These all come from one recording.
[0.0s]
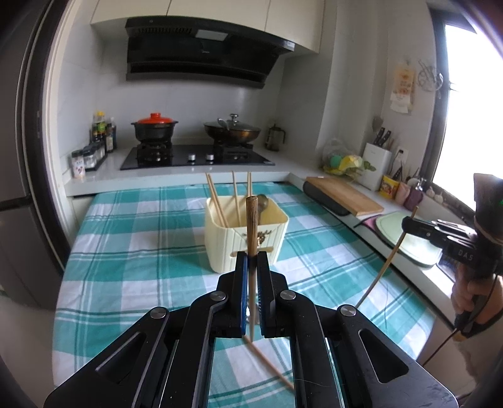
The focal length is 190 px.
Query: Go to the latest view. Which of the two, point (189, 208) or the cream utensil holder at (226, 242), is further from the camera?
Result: point (189, 208)
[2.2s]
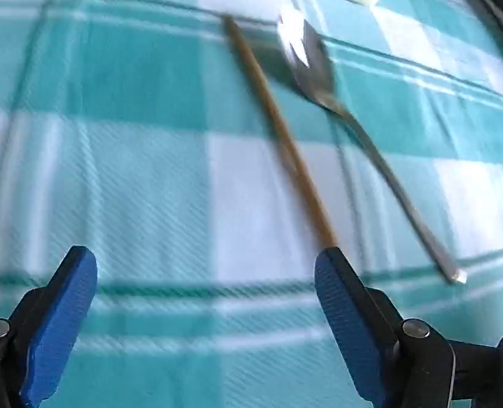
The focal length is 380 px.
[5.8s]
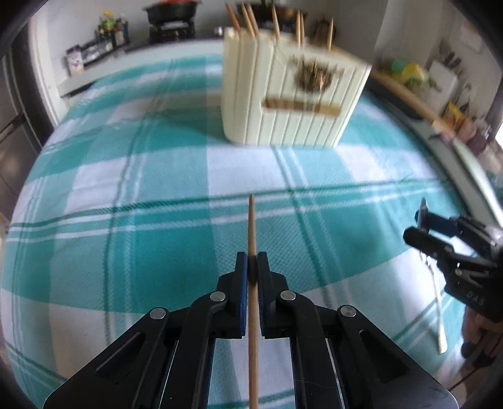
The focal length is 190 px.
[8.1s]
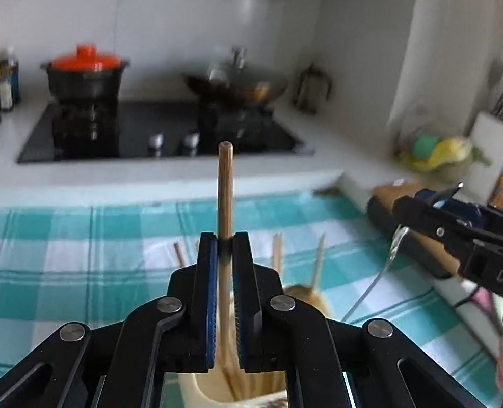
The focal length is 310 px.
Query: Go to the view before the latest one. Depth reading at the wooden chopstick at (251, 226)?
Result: 14.1 centimetres
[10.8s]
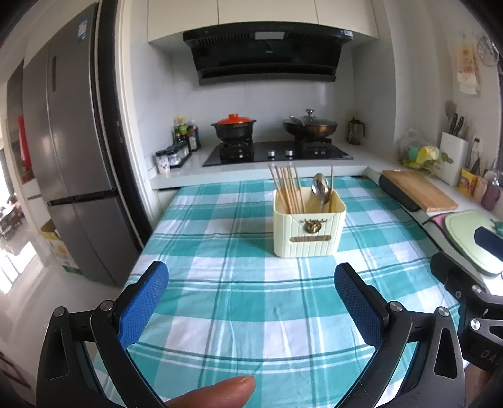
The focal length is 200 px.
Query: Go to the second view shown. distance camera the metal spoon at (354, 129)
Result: 23.0 centimetres
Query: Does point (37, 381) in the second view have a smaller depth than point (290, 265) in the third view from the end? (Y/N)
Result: Y
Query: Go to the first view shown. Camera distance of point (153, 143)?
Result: 85.1 centimetres
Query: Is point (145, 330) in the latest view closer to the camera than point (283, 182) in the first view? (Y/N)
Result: Y
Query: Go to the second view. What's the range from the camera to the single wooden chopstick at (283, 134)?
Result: 20.5 centimetres
